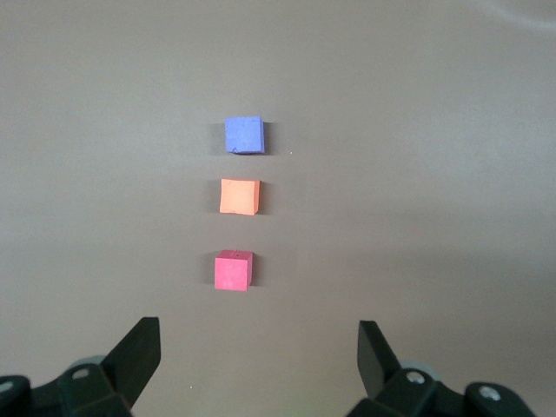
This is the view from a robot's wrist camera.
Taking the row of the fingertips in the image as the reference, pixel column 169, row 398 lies below it.
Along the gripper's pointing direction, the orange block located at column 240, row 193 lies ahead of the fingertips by 0.43 m.
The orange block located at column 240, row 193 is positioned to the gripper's left.
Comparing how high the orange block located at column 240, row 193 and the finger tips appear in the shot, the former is higher.
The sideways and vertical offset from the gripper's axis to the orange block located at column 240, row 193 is 0.06 m to the left and 0.06 m up.
